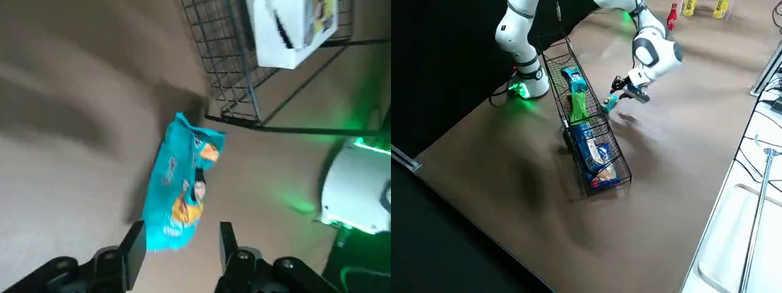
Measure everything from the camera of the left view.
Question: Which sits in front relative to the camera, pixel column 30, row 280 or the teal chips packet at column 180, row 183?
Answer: Pixel column 30, row 280.

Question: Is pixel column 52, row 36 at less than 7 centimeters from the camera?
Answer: No.

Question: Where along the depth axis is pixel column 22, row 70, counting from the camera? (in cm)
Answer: 14.1 centimeters.

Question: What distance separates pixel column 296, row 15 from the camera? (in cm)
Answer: 19.2 centimeters.

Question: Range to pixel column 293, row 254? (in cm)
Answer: 46.5 centimeters.

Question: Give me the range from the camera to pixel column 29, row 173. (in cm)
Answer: 15.7 centimeters.

